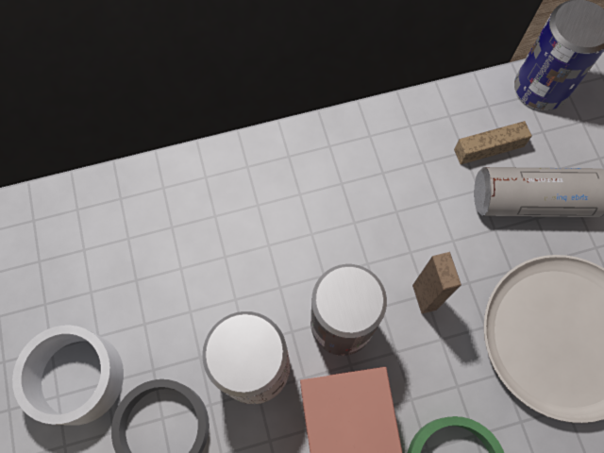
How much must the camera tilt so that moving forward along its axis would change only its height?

Approx. 19 degrees

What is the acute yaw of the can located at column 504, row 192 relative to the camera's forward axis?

Approx. 88 degrees

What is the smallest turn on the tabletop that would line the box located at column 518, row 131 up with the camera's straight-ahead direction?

Approx. 74 degrees

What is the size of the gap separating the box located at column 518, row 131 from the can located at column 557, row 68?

Approx. 0.036 metres

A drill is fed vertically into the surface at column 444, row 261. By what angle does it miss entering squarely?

Approx. 0 degrees

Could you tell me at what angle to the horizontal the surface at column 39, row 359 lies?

Approx. 90 degrees

